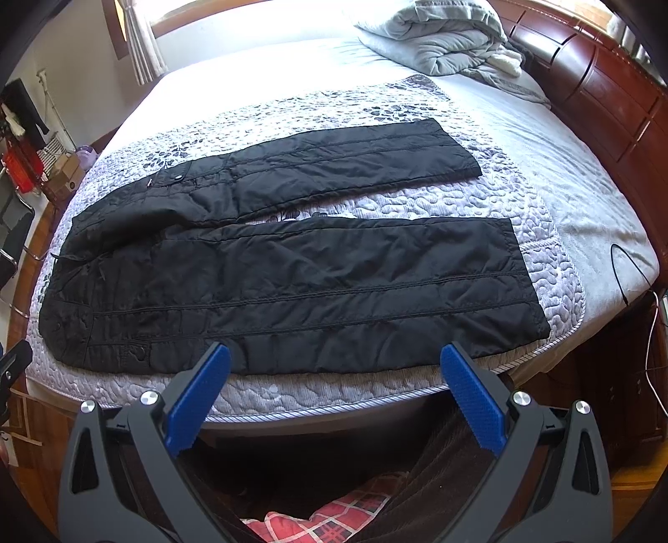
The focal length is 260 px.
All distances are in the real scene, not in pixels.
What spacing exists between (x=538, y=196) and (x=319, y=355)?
1.657ft

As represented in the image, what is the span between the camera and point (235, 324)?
296 millimetres

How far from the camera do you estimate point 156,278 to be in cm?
32.4

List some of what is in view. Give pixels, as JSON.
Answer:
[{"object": "wooden headboard", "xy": [605, 92]}, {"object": "cable", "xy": [613, 263]}]

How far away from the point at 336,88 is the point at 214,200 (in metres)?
0.56

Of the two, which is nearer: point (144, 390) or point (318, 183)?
point (144, 390)

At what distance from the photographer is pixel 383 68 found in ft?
2.42

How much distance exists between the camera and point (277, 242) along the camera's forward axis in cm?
35.2

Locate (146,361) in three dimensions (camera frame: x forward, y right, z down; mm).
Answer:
(268, -263, 122)

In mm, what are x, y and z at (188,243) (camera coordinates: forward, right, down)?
(351, -231, -47)

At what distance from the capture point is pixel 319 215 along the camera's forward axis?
0.38 meters

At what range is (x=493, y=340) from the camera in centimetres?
27.0

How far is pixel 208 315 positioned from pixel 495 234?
432 mm

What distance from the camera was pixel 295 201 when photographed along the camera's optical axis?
1.240 ft

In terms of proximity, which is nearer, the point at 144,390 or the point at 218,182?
the point at 144,390

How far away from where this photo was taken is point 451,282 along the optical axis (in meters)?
0.31

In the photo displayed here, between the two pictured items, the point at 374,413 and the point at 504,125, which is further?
the point at 504,125

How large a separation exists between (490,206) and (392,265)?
22.2 cm
